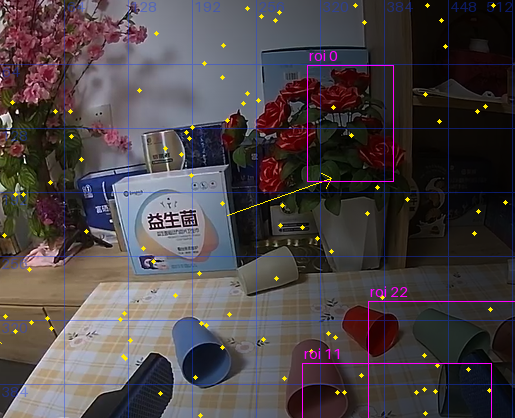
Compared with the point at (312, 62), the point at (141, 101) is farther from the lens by one hundred sixty-nine millimetres.
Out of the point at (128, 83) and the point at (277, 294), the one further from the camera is the point at (128, 83).
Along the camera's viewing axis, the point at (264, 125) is six hundred eighteen millimetres out.
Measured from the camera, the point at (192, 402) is four hundred fourteen millimetres away.
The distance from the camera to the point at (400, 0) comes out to five hundred fourteen millimetres.
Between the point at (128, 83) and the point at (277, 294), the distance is seven hundred seventy-four millimetres.
